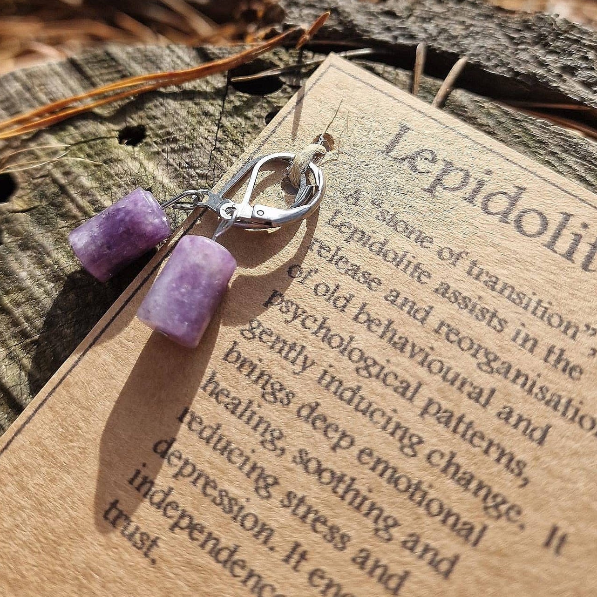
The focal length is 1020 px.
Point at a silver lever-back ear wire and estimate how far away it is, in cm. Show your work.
Pixel: (255, 211)
Opposite edges: (163, 207), (323, 187)
Size in pixels = √((323 − 163)² + (207 − 187)²) = 161 px
Actual size ≈ 1.9 cm
Depth = focal length × actual size ÷ size in pixels = 1020 × 1.9 ÷ 161 = 12.0 cm
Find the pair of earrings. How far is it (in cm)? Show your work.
Pixel: (191, 253)
Opposite edges: (99, 280), (324, 185)
Size in pixels = √((324 − 99)² + (280 − 185)²) = 244 px
Actual size ≈ 2.9 cm
Depth = focal length × actual size ÷ size in pixels = 1020 × 2.9 ÷ 244 = 12.1 cm
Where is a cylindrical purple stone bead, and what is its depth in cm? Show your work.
Pixel: (188, 290)
Opposite edges: (164, 334), (214, 241)
Size in pixels = √((214 − 164)² + (334 − 241)²) = 106 px
Actual size ≈ 1.2 cm
Depth = focal length × actual size ÷ size in pixels = 1020 × 1.2 ÷ 106 = 11.5 cm
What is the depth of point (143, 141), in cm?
13.8
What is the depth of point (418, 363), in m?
0.114
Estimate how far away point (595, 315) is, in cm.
11.6
